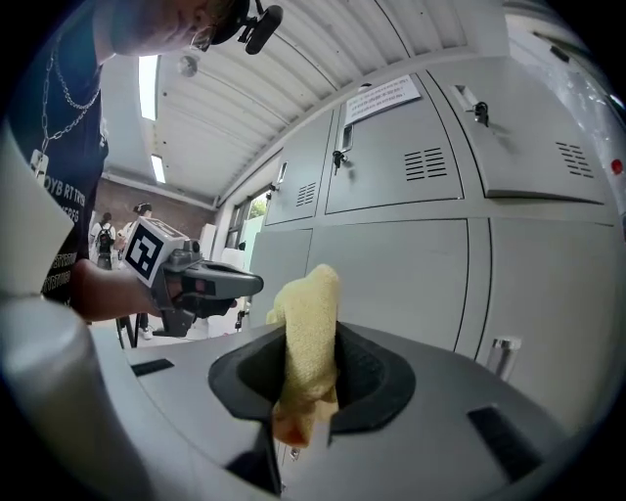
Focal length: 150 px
Measure how much further back the spot at pixel (183, 187) is relative to the spot at pixel (397, 322). Give it in centimetres. Leave out the unit.
Answer: 315.3
In terms of distance to the camera, which is greater: the spot at pixel (448, 239) or the spot at pixel (354, 166)?
Answer: spot at pixel (354, 166)
Checking: how far is the spot at pixel (355, 144) from my camera right now, in centimetres? Leave out the unit.
Answer: 31.0
Can you tell how far the spot at pixel (221, 207) is from the camera, in centimetres? Leave out the unit.
Answer: 399.1
What's the distance from my viewpoint to the spot at pixel (198, 138), in centimetres? Leave out the unit.
Answer: 166.6
distance the spot at pixel (397, 322) and the spot at pixel (355, 144)
Give it in centimetres. Leave out the unit.
Answer: 38.4
